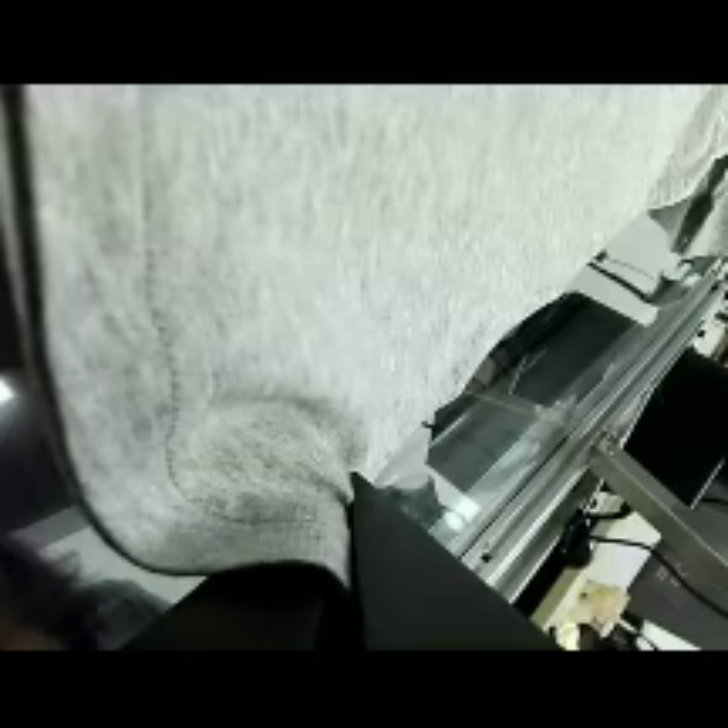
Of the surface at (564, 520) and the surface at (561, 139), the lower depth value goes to the surface at (561, 139).
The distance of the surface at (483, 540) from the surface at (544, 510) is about 5.8 centimeters.
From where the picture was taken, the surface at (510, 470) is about 42.1 centimeters away.
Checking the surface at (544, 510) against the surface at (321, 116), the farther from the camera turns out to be the surface at (544, 510).
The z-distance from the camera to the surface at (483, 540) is 45.1 centimeters.
